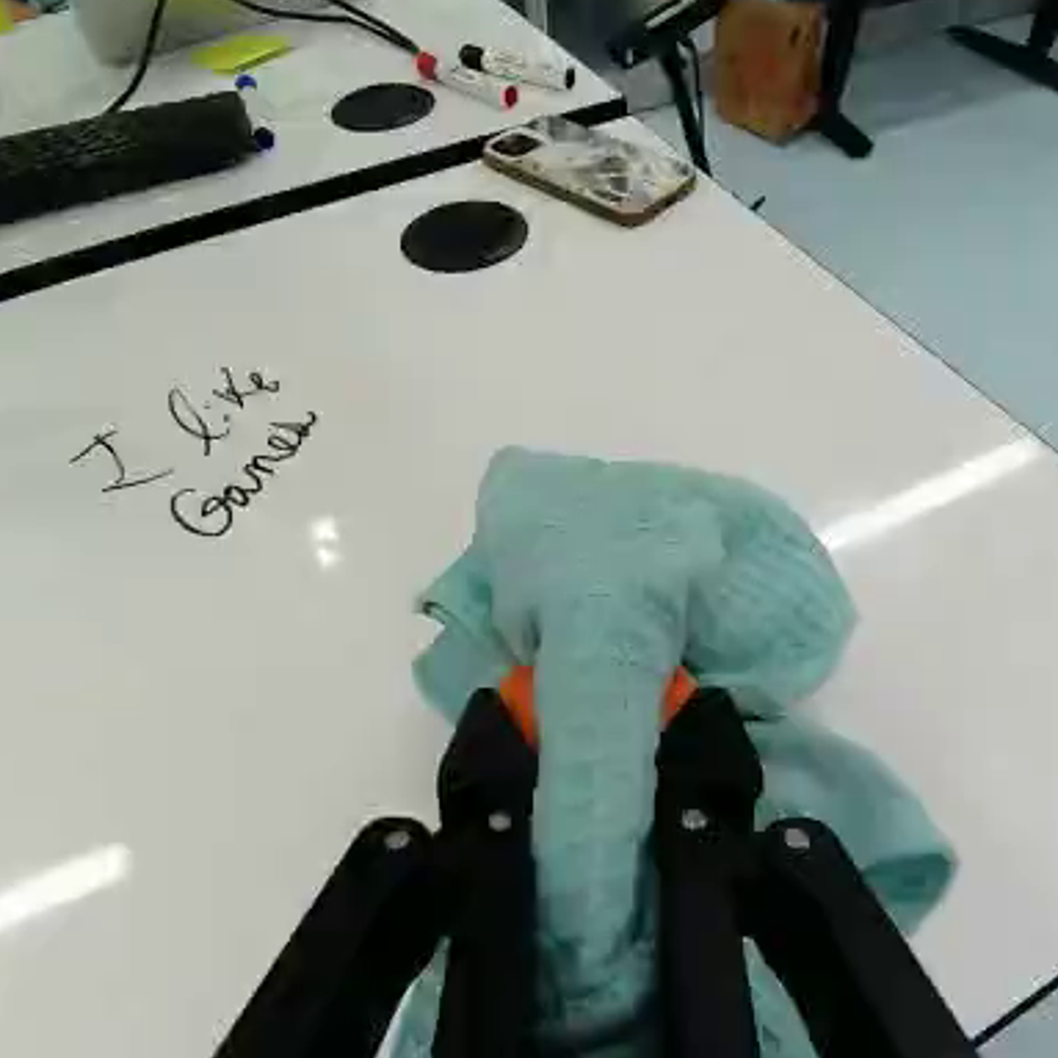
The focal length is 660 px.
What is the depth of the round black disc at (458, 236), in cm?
46.5
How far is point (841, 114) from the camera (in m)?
2.024
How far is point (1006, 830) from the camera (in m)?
0.233
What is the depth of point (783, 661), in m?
0.172
